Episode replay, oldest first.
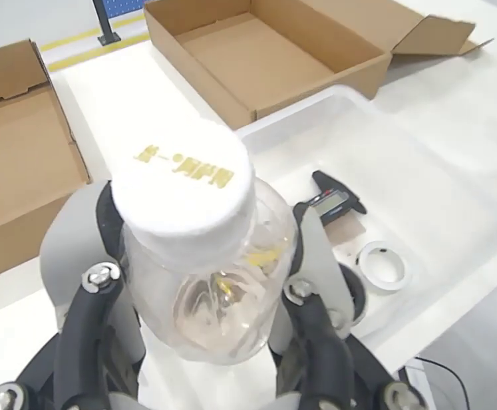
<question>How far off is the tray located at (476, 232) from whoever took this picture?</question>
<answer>279 millimetres.</answer>
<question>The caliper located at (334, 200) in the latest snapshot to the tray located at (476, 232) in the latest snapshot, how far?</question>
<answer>125 millimetres.</answer>
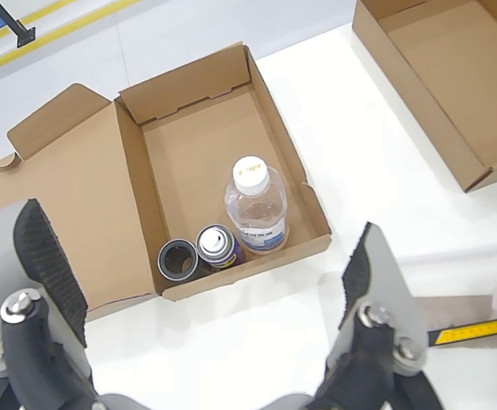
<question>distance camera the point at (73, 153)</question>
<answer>473 millimetres.</answer>
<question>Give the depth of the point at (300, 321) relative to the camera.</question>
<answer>400 millimetres.</answer>
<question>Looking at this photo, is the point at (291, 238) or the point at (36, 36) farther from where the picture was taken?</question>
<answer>The point at (36, 36).</answer>
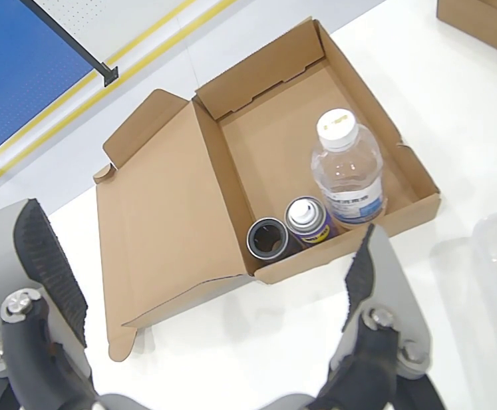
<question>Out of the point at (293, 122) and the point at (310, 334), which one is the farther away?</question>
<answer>The point at (293, 122).</answer>
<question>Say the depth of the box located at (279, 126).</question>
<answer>509 millimetres.</answer>
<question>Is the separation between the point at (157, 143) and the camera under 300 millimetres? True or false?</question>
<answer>False.</answer>
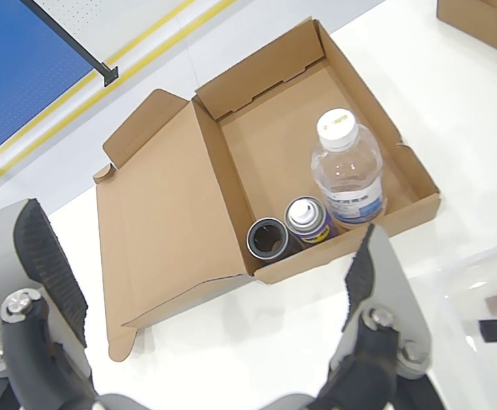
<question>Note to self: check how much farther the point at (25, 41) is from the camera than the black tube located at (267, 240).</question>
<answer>1584 millimetres.</answer>
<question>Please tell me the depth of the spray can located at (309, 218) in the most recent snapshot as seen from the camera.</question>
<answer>330 millimetres.</answer>
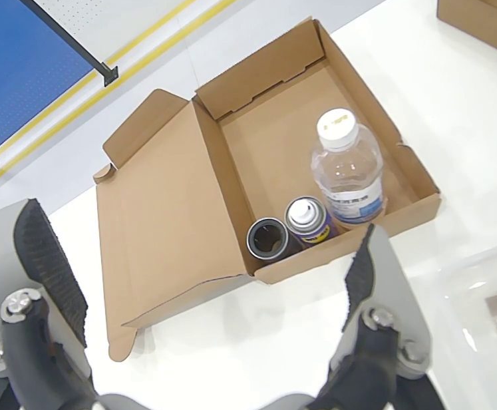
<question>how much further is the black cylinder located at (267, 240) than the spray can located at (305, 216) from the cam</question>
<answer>52 millimetres.</answer>
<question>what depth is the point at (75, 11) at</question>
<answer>1920 millimetres.</answer>
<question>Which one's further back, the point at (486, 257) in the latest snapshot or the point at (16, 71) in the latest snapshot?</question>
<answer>The point at (16, 71) in the latest snapshot.</answer>
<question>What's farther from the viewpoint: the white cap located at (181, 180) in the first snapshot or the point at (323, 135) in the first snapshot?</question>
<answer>The point at (323, 135) in the first snapshot.</answer>
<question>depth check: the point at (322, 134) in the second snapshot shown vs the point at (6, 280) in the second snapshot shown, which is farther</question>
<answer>The point at (322, 134) in the second snapshot shown.</answer>
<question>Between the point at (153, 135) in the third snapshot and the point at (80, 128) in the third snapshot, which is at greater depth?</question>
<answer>The point at (80, 128) in the third snapshot.</answer>
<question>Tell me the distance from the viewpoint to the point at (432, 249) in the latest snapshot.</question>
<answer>372 millimetres.</answer>
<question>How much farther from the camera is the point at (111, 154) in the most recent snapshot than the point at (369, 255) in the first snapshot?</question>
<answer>246 millimetres.</answer>
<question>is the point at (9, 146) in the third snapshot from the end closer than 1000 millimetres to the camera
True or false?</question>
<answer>False.</answer>
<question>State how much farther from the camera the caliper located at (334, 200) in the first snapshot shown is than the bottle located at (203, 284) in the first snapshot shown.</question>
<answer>249 millimetres.</answer>
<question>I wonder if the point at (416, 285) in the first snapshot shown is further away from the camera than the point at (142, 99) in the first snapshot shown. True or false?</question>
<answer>False.</answer>
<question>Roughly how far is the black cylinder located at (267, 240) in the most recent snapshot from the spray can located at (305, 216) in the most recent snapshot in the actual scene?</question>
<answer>70 millimetres.</answer>
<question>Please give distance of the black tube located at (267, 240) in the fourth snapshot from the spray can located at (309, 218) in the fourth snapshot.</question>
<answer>71 millimetres.</answer>
